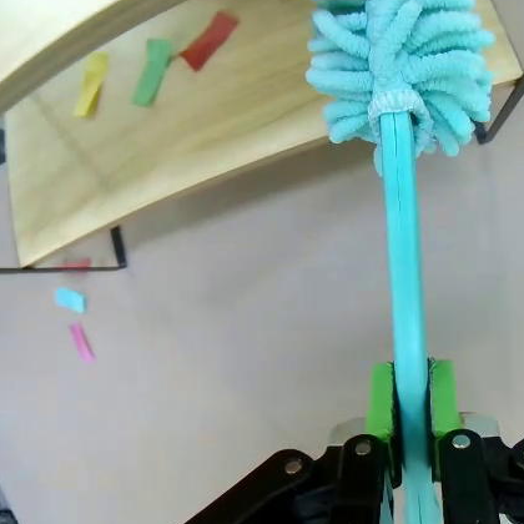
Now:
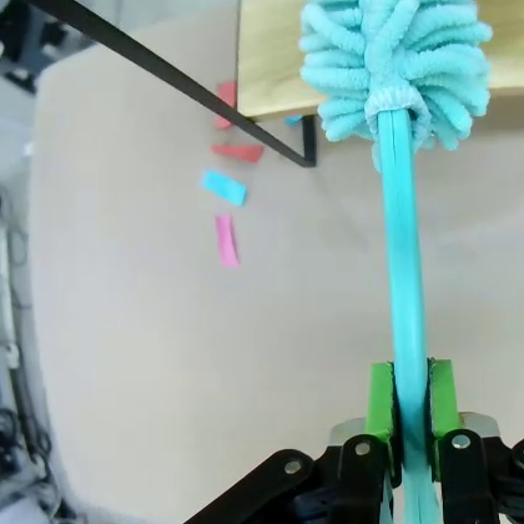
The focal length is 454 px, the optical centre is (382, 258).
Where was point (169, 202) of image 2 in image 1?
[37, 319]
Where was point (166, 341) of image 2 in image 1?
[64, 432]
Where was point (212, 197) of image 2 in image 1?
[64, 309]
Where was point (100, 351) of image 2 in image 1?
[25, 448]
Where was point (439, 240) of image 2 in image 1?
[232, 310]
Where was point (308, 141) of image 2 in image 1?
[118, 247]
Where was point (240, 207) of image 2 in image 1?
[83, 314]
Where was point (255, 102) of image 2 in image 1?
[25, 254]
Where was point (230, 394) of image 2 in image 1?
[118, 469]
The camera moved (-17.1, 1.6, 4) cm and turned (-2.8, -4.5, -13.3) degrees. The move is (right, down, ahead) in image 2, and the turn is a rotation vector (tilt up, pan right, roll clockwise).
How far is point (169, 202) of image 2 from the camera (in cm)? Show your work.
In image 1: (37, 319)
Lens distortion: too large to triangulate
Depth by eye ≈ 43.7 cm
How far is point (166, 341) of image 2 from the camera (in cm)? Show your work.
In image 1: (64, 432)
Lens distortion: too large to triangulate
Depth by eye ≈ 43.9 cm
